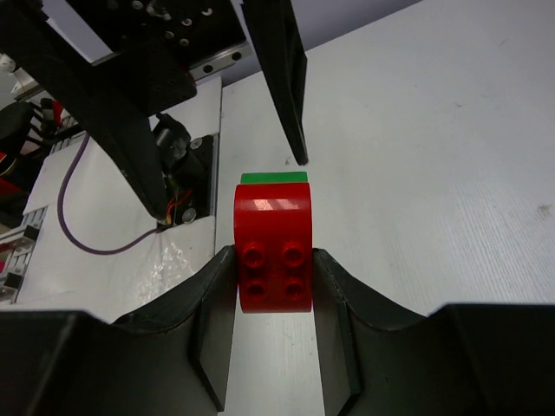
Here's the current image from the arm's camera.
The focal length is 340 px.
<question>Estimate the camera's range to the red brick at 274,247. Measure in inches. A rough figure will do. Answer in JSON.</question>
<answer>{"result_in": 5}</answer>
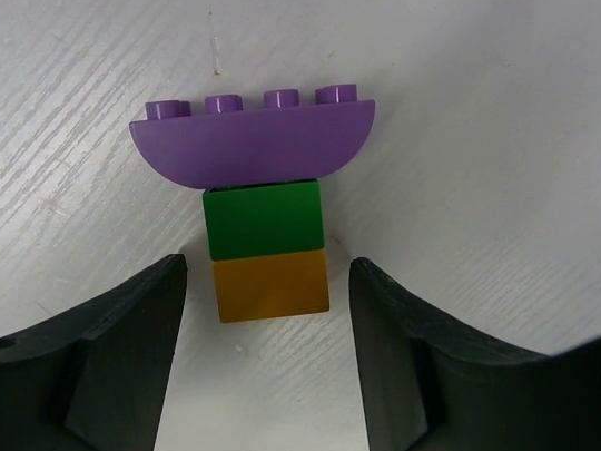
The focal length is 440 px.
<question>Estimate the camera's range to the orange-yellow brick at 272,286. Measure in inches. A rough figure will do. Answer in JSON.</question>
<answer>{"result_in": 5}</answer>
